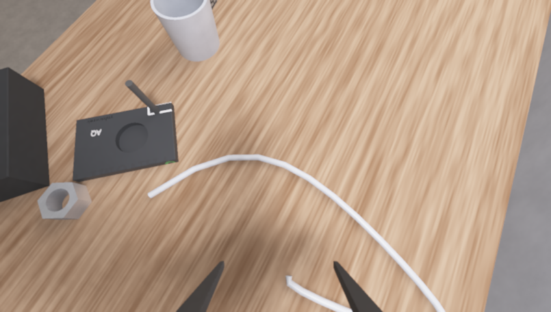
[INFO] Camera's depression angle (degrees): 71°
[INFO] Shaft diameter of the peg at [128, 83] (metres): 0.007 meters
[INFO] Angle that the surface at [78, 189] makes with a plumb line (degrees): 0°
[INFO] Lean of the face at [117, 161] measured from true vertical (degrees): 90°
